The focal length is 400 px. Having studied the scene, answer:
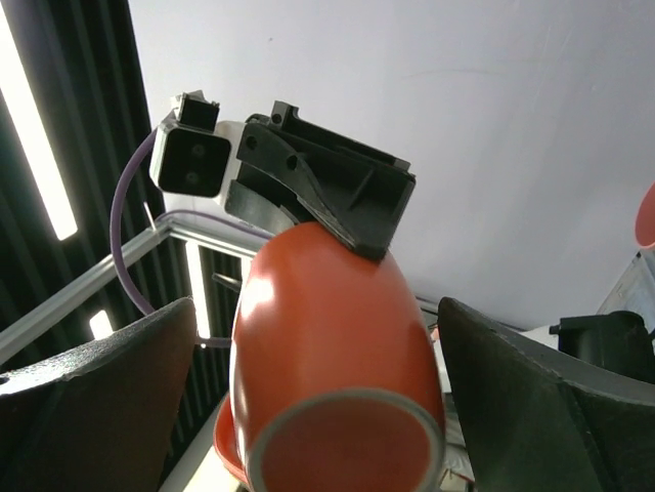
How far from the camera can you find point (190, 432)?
143.74 inches

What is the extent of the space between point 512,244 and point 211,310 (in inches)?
112.38

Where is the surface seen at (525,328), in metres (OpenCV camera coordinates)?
(0.383, 0.153, 0.770)

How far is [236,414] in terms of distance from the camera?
11.8cm

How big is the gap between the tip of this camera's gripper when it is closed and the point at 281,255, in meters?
0.027

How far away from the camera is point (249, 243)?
93.7cm

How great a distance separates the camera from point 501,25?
20.92 inches

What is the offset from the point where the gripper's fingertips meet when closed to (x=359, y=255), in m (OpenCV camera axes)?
(0.016, -0.018, 0.009)

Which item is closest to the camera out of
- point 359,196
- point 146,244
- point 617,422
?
point 617,422

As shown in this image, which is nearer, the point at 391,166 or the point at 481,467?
the point at 481,467

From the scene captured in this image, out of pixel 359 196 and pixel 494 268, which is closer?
pixel 359 196

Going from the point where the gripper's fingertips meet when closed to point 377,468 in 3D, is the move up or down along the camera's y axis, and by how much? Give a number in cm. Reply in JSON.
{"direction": "down", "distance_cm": 4.1}

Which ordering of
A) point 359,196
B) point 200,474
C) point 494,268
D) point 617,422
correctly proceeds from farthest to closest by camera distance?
point 200,474 > point 494,268 > point 359,196 > point 617,422

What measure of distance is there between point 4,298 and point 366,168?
2162 mm

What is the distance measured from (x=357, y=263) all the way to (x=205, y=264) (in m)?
2.947

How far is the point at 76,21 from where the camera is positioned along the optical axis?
5.642 feet

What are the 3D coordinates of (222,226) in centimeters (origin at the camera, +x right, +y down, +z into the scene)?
(-24.5, -5.5, 93.9)

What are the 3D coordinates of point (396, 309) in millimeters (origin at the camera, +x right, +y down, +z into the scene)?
(23, 20, 133)

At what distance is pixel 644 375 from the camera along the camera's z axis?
34.2cm

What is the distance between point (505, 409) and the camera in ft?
0.311

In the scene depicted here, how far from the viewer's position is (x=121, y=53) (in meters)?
1.951

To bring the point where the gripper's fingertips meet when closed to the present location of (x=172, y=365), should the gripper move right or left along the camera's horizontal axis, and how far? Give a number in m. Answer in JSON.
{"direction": "left", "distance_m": 0.044}

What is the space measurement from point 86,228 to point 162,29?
1.692 m

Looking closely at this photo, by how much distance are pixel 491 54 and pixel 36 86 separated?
1859mm

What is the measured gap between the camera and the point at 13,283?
1.797m

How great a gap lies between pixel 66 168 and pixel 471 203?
6.336 feet

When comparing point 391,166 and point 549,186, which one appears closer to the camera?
point 391,166
